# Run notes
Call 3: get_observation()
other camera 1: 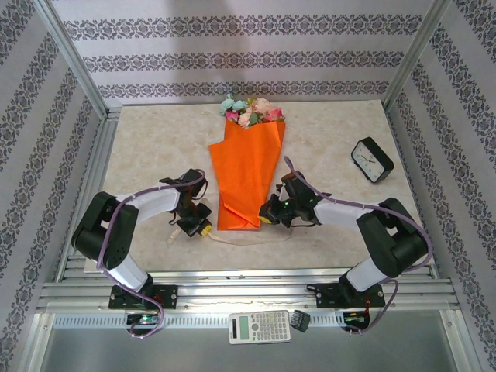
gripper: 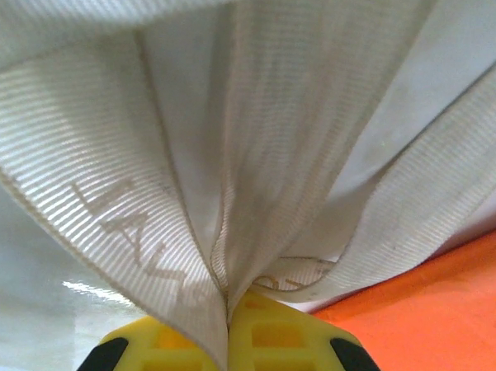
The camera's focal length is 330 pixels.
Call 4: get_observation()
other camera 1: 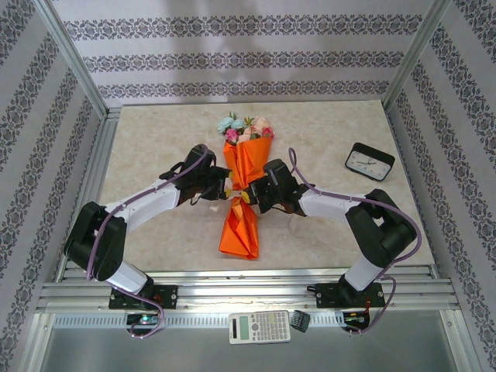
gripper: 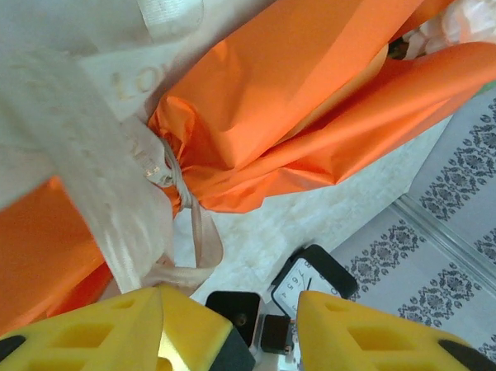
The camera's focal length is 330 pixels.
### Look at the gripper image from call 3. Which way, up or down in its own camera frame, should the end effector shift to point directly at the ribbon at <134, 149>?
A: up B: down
A: up

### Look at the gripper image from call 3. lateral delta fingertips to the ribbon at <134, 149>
left by 1.7 centimeters

